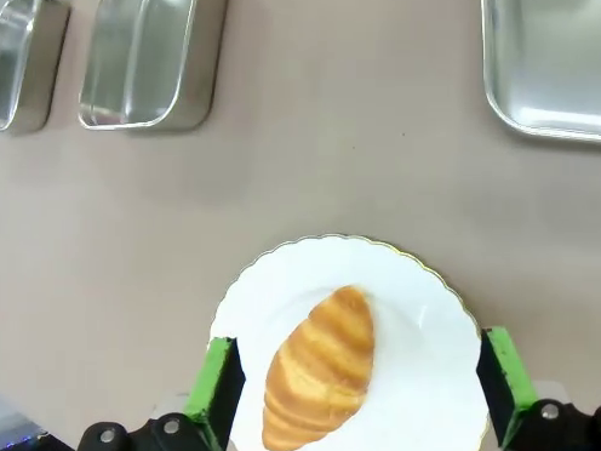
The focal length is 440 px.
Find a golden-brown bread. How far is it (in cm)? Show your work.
Pixel: (319, 375)
Edge pixels: (271, 365), (370, 374)
Span in pixels = sqrt((370 - 271)^2 + (374 - 365)^2) = 99 px
Actual span: about 6.8 cm
Distance from the camera = focal length * actual span / span in pixels = 440 * 6.8 / 99 = 30.2 cm
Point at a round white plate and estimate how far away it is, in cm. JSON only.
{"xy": [416, 432], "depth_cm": 28.7}
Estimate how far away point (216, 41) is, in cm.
34.1
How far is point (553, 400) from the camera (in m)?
0.10
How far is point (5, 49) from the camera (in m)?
0.44
